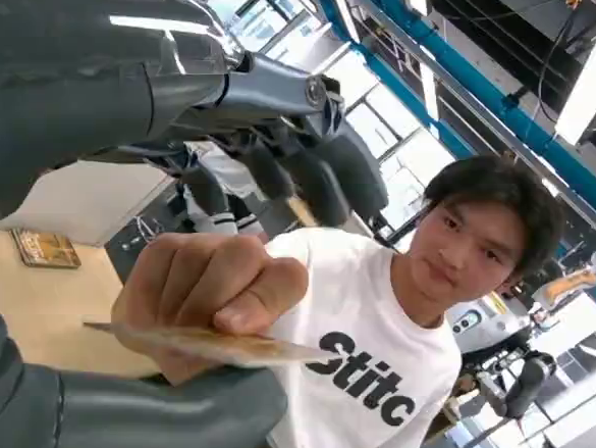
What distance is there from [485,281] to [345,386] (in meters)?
0.257

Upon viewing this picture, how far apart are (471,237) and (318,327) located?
0.256 m

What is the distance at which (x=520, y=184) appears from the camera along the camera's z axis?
59.7cm

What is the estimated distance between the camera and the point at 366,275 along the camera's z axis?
691 millimetres

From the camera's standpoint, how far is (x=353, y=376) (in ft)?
2.172

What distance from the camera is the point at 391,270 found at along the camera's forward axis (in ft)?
2.281

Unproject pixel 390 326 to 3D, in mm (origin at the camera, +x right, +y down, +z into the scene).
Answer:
(141, 156, 673)

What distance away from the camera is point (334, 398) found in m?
0.660

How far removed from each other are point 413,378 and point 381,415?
75mm

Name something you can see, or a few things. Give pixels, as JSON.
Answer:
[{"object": "card", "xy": [229, 346]}]

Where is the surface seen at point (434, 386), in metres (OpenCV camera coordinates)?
(0.213, 0.253, 0.685)

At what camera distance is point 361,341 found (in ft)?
2.186

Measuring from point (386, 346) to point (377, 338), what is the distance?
0.75 inches

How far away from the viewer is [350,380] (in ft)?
2.171

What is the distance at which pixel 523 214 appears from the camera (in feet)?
1.951
